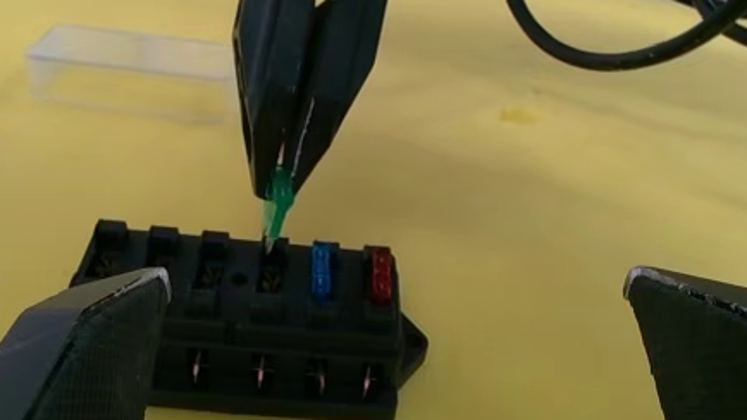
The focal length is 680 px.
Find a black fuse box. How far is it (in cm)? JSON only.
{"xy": [293, 331], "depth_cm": 17.8}
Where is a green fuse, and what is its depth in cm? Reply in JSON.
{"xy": [277, 202], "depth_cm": 17.7}
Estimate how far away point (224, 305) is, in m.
0.181
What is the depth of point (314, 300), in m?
0.182
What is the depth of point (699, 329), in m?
0.084
